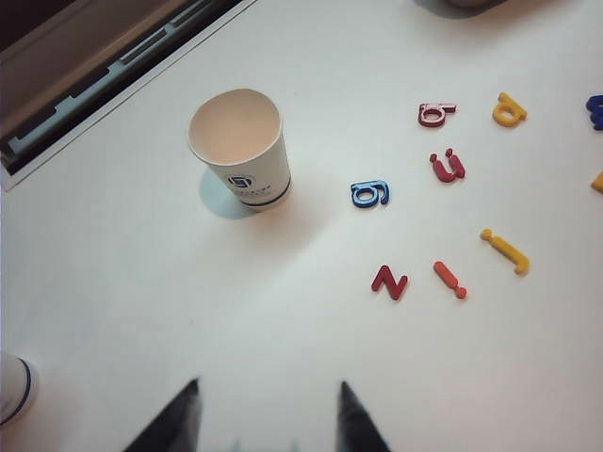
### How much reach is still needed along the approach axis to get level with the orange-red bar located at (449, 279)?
0.198 meters

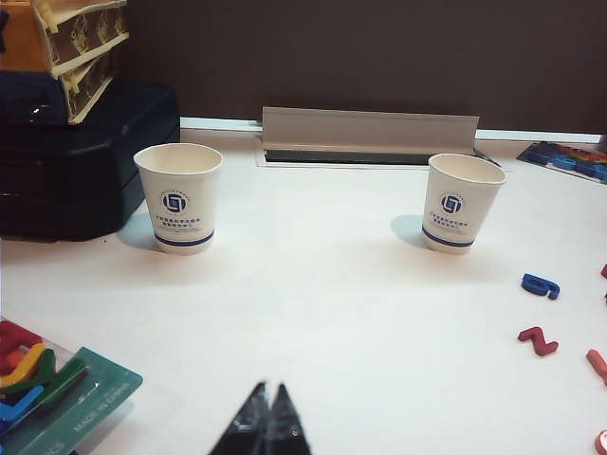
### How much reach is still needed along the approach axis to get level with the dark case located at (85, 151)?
0.289 meters

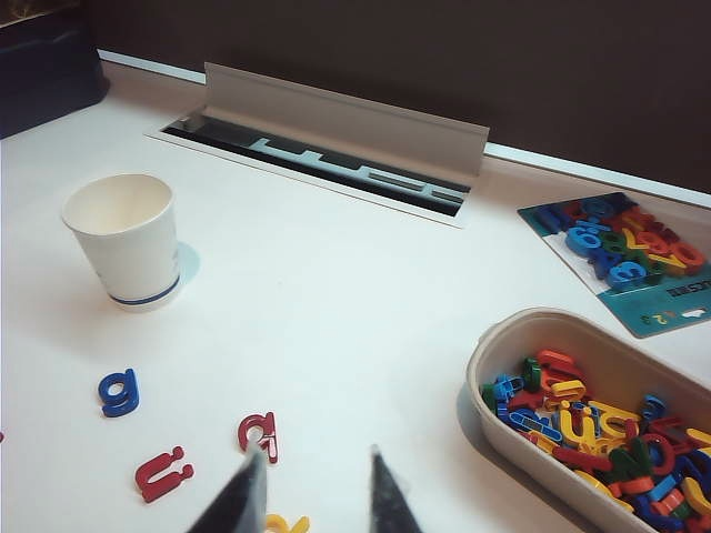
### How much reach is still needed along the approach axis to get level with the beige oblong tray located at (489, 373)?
0.181 meters

